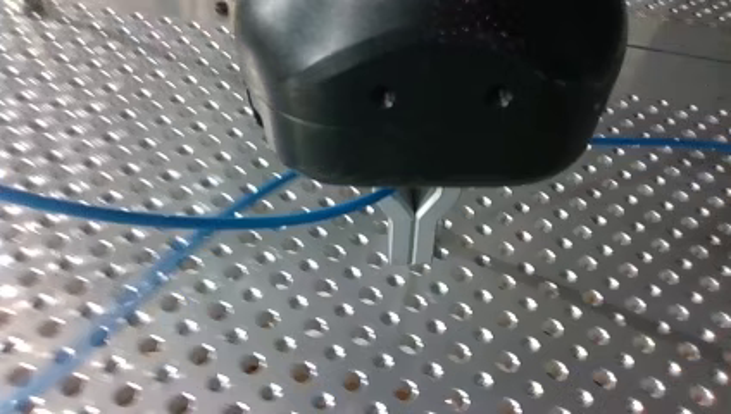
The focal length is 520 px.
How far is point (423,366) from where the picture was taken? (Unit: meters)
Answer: 0.209 m
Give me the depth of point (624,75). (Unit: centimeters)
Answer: 36.9 cm
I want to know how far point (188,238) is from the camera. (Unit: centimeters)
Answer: 23.9 cm
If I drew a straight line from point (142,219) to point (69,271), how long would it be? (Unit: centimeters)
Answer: 3.7 cm
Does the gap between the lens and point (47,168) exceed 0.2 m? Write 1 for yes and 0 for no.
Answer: 1
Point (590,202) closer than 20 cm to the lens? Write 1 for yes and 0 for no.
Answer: 0
